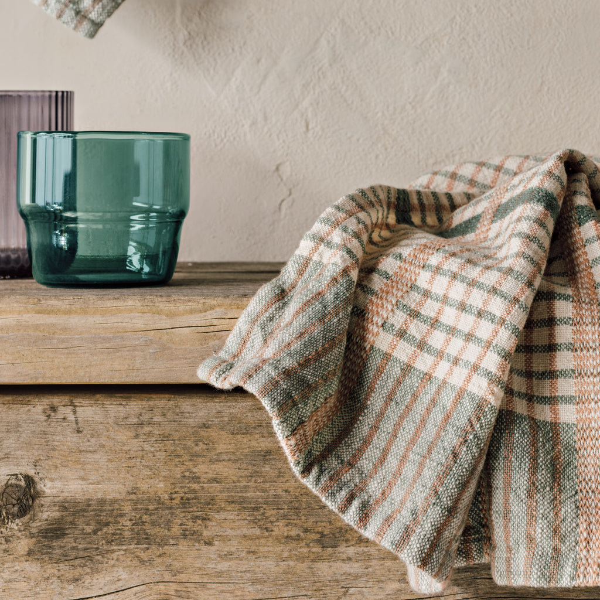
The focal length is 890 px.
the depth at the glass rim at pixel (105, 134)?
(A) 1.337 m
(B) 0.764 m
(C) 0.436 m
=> C
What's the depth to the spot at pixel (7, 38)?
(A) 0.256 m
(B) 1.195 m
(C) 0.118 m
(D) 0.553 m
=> D
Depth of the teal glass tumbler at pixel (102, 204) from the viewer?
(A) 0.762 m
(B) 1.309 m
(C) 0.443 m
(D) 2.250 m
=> C
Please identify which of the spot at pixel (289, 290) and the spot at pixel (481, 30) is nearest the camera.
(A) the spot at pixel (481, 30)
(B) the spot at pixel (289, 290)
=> B
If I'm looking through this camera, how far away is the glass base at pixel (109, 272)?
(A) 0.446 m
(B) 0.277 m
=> A
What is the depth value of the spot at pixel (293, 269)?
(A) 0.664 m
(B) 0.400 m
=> B
